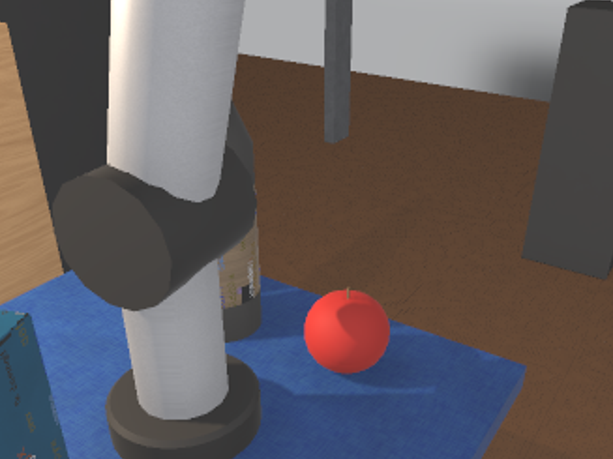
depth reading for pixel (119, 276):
41 centimeters
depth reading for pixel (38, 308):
69 centimeters
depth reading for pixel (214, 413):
49 centimeters
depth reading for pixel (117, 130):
39 centimeters
